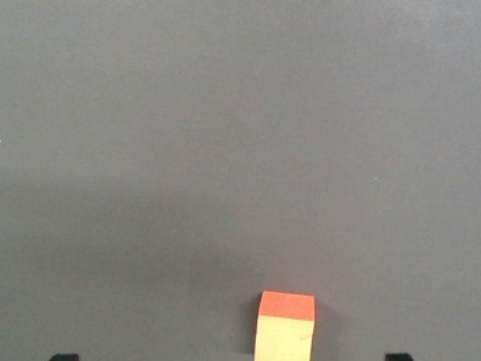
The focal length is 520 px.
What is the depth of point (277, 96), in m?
0.55
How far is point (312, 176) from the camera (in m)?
0.57
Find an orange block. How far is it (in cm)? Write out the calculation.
Location: (287, 315)
Edge pixels: (258, 328), (312, 334)
Apparent span = sqrt((312 - 258)**2 + (334 - 328)**2) = 54 px
Real span ~ 5.8 cm
Distance from the camera = focal length * real span / apparent span = 520 * 5.8 / 54 = 55.9 cm
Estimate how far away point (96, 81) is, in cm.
56.7
